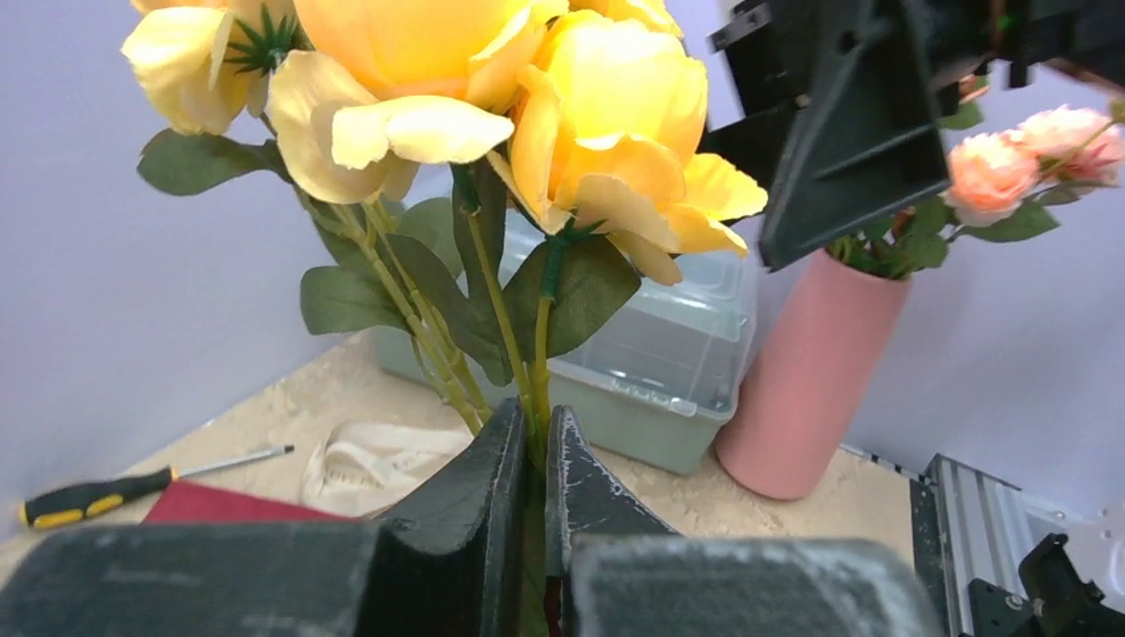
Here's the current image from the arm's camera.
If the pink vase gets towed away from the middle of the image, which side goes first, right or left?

Right.

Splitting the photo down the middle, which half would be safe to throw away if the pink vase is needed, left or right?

Left.

